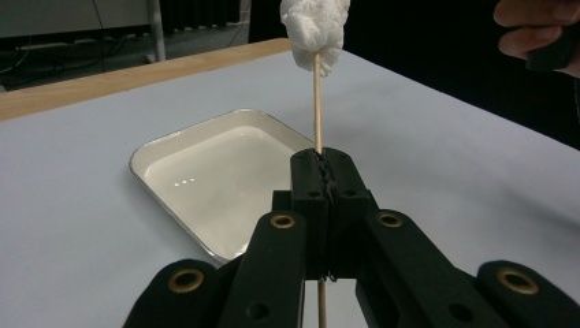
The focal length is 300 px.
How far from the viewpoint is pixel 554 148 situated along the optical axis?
0.407m

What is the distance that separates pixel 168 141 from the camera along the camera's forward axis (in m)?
0.270

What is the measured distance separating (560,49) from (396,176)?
0.158 m

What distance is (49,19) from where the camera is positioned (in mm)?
1303

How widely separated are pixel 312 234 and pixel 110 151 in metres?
0.256

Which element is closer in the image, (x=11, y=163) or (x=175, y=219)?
(x=175, y=219)

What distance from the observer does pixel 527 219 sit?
287mm

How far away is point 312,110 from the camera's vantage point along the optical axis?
384 mm

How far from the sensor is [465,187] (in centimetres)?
31.0

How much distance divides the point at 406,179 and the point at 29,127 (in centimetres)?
36.8

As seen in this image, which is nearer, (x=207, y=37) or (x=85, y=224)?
(x=85, y=224)

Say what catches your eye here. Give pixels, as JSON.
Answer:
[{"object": "marshmallow skewer", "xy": [316, 103]}]

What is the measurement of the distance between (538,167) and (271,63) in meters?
0.393

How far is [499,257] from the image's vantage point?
0.245 metres

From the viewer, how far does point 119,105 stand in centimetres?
32.4

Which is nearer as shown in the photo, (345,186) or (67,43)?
(345,186)

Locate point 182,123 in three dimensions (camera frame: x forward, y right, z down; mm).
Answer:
(318, -115, -44)

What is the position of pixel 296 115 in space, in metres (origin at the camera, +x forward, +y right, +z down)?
(0.368, 0.007, -0.061)
